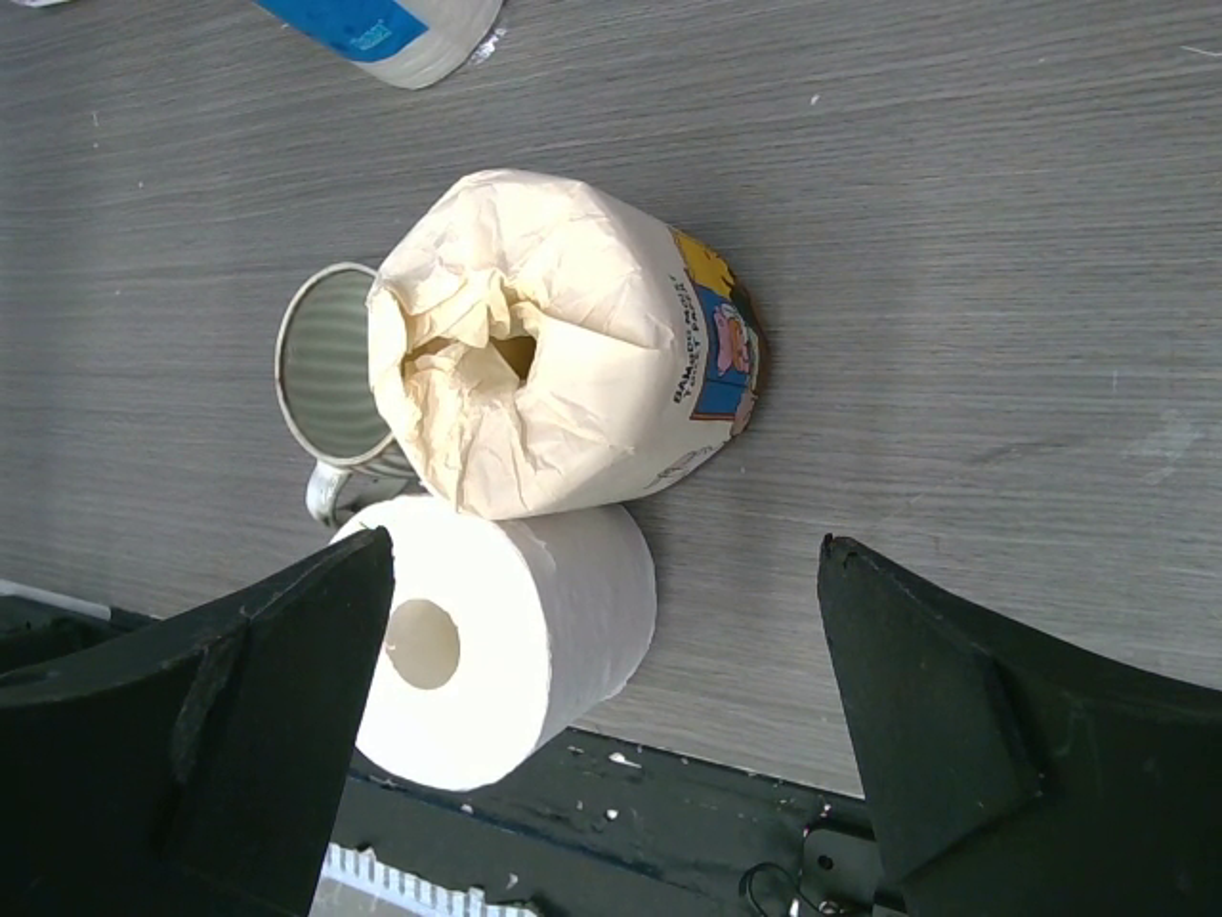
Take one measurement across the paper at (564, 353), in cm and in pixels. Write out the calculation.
Real size ~ 10.8 cm
Edges: (537, 173), (588, 506)
Size in the image = sqrt((588 - 537)**2 + (506 - 173)**2) = 337 px
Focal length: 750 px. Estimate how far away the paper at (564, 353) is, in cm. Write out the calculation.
Distance = focal length * real size / size in the image = 750 * 10.8 / 337 = 24.0 cm
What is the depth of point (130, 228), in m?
0.486
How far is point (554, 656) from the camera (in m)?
0.258
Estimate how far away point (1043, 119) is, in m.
0.271
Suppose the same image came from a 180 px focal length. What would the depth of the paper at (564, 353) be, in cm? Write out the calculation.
Distance = focal length * real size / size in the image = 180 * 10.8 / 337 = 5.8 cm
